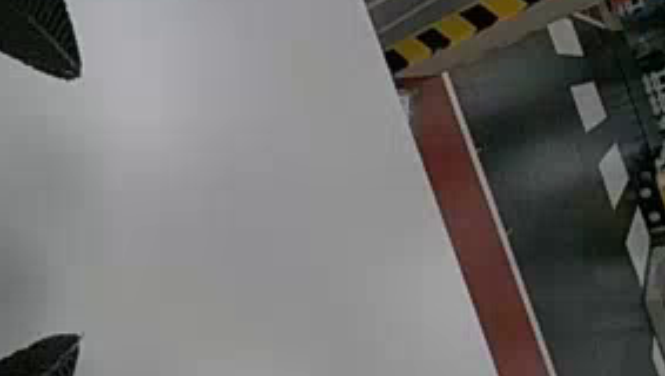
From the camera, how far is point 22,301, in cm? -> 19.0
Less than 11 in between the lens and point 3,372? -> Yes.
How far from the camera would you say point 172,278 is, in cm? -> 24.9
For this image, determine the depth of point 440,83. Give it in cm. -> 298.1
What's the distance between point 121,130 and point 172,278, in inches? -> 3.1
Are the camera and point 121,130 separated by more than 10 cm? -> Yes.
